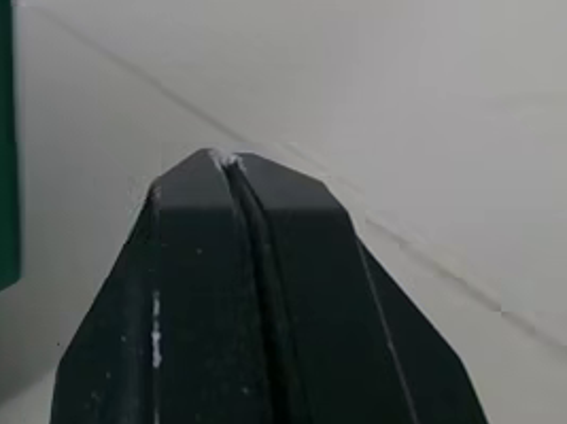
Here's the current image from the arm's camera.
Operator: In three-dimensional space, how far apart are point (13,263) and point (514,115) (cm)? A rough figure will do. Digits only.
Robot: 16
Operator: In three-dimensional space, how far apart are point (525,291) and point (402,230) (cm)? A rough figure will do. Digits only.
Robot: 3
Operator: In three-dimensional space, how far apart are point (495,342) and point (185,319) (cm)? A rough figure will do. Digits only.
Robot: 15
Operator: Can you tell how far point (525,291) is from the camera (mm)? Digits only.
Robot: 211
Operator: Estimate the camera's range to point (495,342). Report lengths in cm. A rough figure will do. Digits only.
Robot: 20
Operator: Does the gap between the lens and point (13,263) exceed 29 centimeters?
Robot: No.
